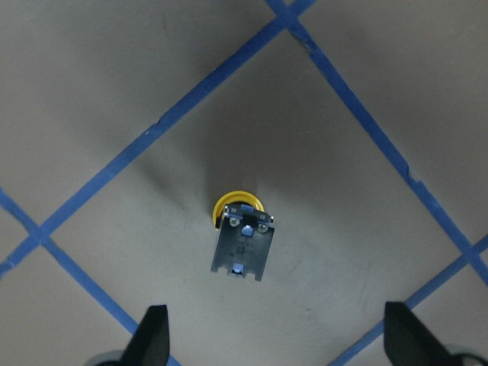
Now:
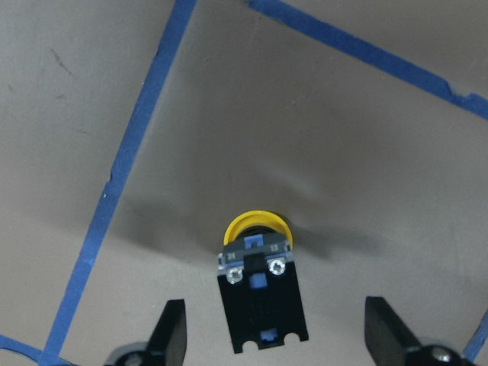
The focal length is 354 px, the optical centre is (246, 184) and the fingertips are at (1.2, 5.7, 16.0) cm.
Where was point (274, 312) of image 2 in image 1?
[248, 255]
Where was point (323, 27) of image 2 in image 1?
[349, 93]
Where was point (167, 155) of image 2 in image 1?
[205, 126]
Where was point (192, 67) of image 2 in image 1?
[253, 75]
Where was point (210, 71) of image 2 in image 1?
[263, 84]
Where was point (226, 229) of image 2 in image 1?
[222, 196]
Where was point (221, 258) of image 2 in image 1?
[227, 208]
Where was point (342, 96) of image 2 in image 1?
[340, 143]
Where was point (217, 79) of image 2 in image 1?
[265, 92]
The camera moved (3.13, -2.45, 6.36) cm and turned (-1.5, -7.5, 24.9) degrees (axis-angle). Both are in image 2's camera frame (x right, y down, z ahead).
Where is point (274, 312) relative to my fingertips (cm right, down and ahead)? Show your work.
Match in image 1: (248, 255)
Lens distortion: small
Corrected for the turn = (248, 255) rotated by (1.5, 7.5, -24.9) degrees = (321, 229)
Disparity in y = 229 − 312 = -83 px
Pixels from centre = 229 − 184 = 45 px
Depth = (focal length × move down − pixels from centre × move ahead) ÷ disparity = (354 × (-2.45) − 45 × 6.36) ÷ (-83) = (-867.3 − 286.2) ÷ (-83) = -1153.5 ÷ (-83) = 13.9 cm
Right of the camera = (x − centre x) × depth ÷ focal length = (274 − 246) × 13.9 ÷ 354 = 1.1 cm
Down from the camera = (y − centre y) × depth ÷ focal length = (312 − 184) × 13.9 ÷ 354 = 5.0 cm
Offset = (right, down, depth) − fingertips = (1.1, 5.0, 13.9) − (1.2, 5.7, 16.0) = (-0.1, -0.7, -2.1) cm
Would closing now pinch that exact spot? yes
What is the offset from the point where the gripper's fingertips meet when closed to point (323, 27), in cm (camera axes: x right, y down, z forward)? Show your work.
Match in image 1: (349, 93)
Lens distortion: small
Corrected for the turn = (349, 93) rotated by (1.5, 7.5, -24.9) degrees = (348, 33)
Disparity in x = 348 − 323 = 25 px
Pixels from centre = 348 − 246 = 102 px
Depth = (focal length × move right − pixels from centre × move ahead) ÷ disparity = (354 × 3.13 − 102 × 6.36) ÷ 25 = (1108.02 − 648.72) ÷ 25 = 459.3 ÷ 25 = 18.4 cm
Right of the camera = (x − centre x) × depth ÷ focal length = (323 − 246) × 18.4 ÷ 354 = 4.0 cm
Down from the camera = (y − centre y) × depth ÷ focal length = (27 − 184) × 18.4 ÷ 354 = -8.2 cm
Offset = (right, down, depth) − fingertips = (4.0, -8.2, 18.4) − (1.2, 5.7, 16.0) = (2.8, -13.9, 2.4) cm
Would closing now pinch that exact spot? no
